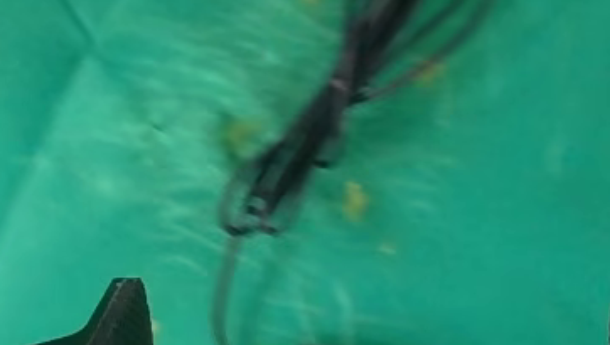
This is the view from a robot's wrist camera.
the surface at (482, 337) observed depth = 38.8 cm
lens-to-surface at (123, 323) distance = 13.3 cm
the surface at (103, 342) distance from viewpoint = 12.3 cm
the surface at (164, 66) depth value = 33.0 cm
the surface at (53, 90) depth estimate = 32.2 cm
